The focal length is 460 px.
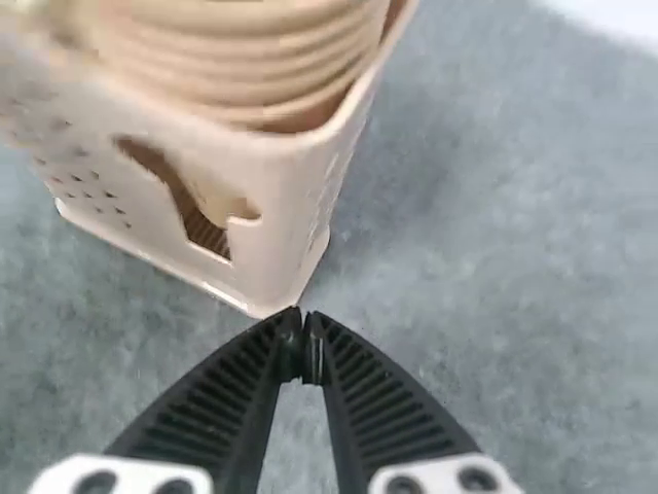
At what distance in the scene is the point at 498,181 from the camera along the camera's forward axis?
0.294 meters

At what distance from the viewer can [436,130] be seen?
30.4 cm

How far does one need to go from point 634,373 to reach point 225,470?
26.1cm

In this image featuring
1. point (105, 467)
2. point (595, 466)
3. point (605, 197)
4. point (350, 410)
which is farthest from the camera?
point (605, 197)

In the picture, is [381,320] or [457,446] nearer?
[457,446]

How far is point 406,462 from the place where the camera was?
0.261ft

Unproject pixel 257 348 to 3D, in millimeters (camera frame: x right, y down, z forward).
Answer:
(-20, 24, 113)

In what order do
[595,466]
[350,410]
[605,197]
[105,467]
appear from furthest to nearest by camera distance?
[605,197] → [595,466] → [350,410] → [105,467]

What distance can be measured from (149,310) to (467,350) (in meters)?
0.171

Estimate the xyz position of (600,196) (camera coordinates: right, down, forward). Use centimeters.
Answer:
(16.9, -3.4, 30.1)

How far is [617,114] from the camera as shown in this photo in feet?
1.080

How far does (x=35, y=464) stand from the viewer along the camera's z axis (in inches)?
8.39

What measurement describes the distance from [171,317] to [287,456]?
0.091 m

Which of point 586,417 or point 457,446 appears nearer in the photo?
point 457,446

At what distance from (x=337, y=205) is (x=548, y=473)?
0.180 meters

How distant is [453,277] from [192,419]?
0.202 m

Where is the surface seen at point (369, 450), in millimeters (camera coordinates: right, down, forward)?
(6, 36, 84)

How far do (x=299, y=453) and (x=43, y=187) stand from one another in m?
0.200

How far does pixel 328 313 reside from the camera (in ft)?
0.828

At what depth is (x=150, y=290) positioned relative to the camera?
24.6 centimetres

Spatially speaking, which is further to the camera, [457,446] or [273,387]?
[273,387]

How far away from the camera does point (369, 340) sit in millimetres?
250

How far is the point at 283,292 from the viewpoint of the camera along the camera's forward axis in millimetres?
231
